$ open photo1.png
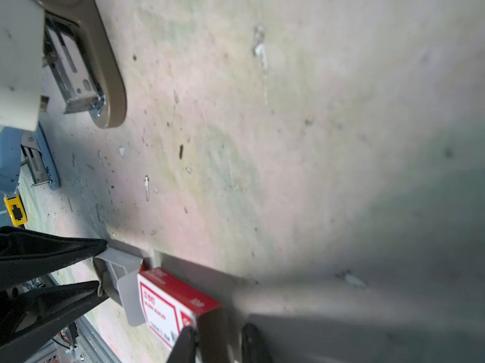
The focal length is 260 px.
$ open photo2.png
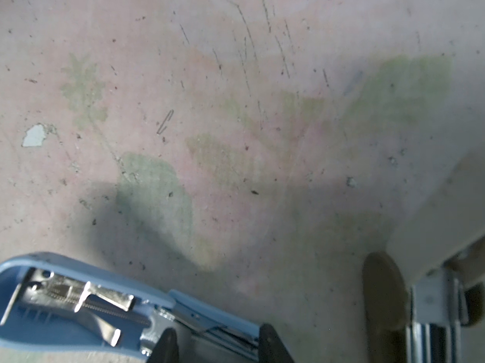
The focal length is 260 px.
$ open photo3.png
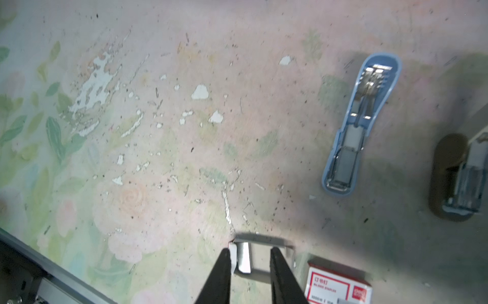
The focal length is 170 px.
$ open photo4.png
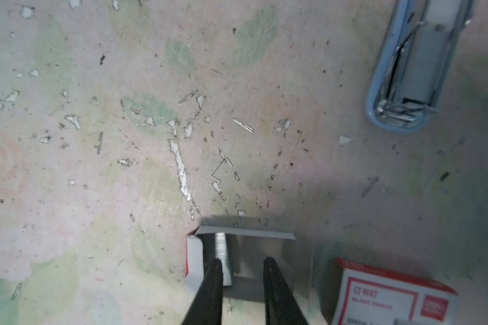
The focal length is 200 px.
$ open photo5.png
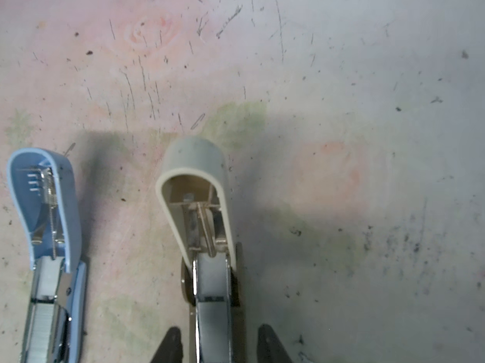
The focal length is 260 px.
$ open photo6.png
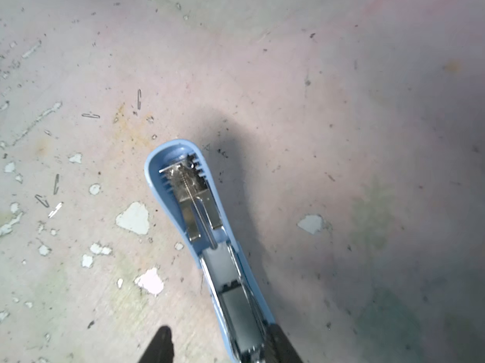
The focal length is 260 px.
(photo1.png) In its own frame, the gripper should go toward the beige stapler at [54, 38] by 64 mm to the left and 91 mm up.
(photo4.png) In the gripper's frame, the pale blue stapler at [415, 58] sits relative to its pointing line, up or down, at 83 mm up.
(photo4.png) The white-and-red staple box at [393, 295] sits 72 mm from the gripper's fingertips.
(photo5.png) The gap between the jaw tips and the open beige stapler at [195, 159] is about 61 mm.
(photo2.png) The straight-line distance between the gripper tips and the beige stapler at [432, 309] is 78 mm.
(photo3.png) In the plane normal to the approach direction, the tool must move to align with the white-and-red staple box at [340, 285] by 80 mm to the right and 69 mm down.
